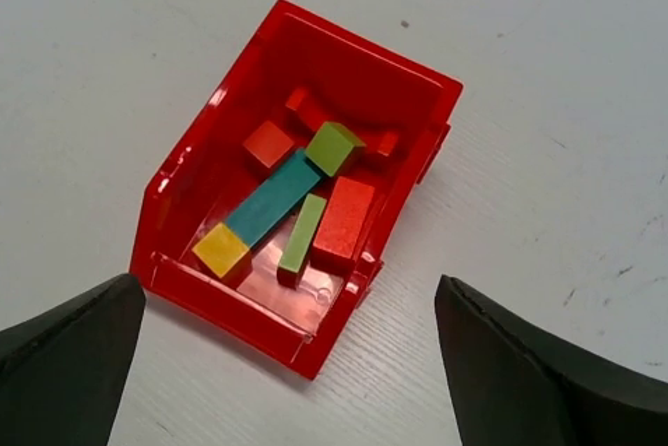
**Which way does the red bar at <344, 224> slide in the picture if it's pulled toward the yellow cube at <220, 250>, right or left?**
Left

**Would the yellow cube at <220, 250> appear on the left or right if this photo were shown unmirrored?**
Left

